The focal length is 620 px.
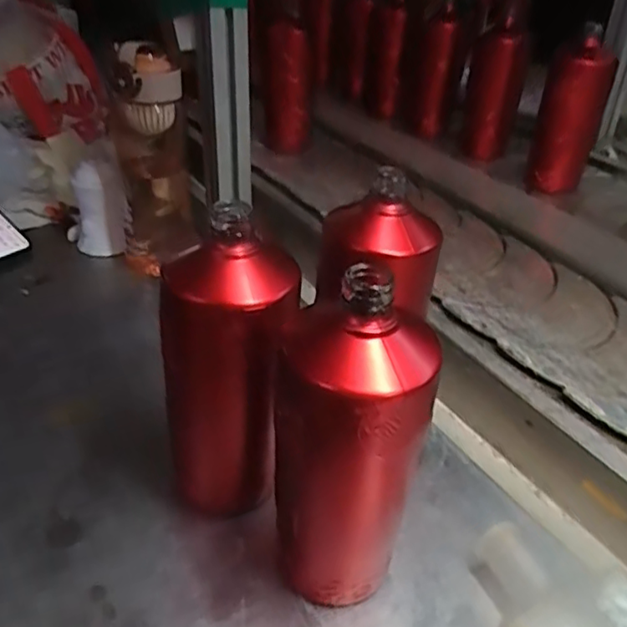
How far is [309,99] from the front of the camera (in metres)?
1.056

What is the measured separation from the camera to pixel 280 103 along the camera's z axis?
1.049 m

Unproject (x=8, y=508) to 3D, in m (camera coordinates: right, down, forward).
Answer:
(-0.202, 0.129, 0.412)

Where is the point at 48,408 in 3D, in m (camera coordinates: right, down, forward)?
(-0.212, 0.076, 0.497)

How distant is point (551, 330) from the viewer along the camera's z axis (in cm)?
61.8

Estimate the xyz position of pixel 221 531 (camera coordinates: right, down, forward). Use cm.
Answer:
(-6.1, 14.5, 41.3)

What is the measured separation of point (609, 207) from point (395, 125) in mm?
495

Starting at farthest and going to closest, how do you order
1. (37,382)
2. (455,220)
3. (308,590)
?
(455,220)
(37,382)
(308,590)

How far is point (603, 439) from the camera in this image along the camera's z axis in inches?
18.64

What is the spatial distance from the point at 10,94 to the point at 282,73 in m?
0.453

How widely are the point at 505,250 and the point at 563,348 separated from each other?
0.196 metres

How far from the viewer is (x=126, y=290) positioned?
0.624 metres

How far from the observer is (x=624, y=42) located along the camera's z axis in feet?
3.426

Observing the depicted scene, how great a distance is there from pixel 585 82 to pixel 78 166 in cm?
67.0

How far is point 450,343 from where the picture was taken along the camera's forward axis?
0.544 metres

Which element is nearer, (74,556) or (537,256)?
(74,556)

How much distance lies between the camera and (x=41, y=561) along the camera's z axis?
1.258 ft

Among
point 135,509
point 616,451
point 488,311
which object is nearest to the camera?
point 135,509

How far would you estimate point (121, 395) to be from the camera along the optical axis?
0.504 metres

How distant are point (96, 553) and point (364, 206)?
283 mm

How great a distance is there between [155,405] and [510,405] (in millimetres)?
286

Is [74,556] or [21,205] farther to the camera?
[21,205]

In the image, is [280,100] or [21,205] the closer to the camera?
[21,205]
